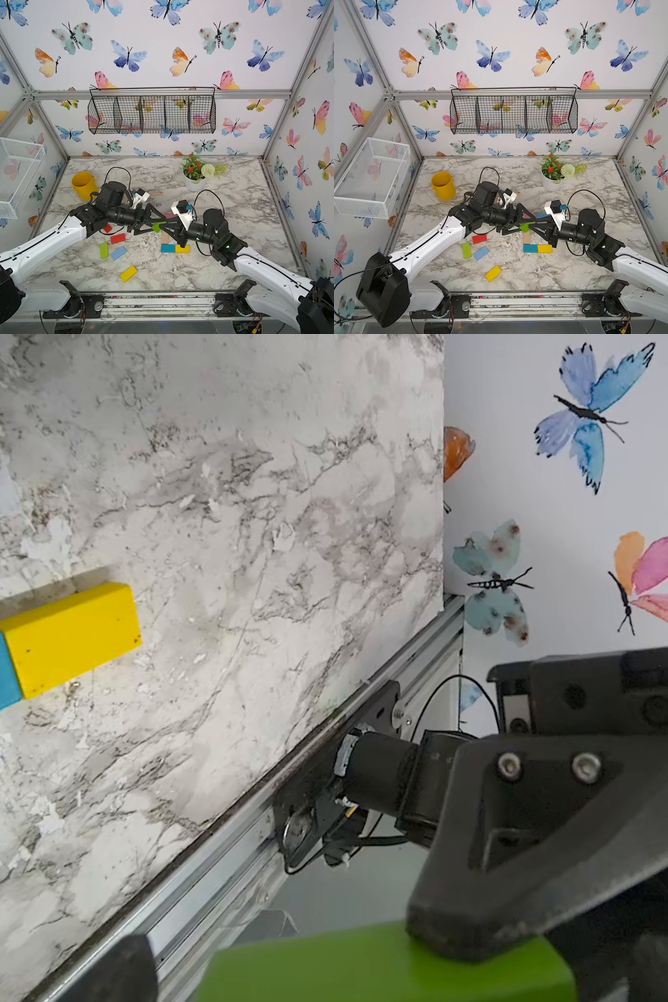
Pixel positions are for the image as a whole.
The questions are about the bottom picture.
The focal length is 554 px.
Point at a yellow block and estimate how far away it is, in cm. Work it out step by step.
Pixel: (67, 637)
Edges: (13, 661), (136, 609)
Span in the image = sqrt((136 - 13)^2 + (661 - 609)^2) = 134 px
True span ≈ 5.8 cm
Depth = focal length * true span / span in the image = 554 * 5.8 / 134 = 24.0 cm
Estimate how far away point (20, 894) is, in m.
0.263
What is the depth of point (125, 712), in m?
0.301
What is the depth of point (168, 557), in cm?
31.0
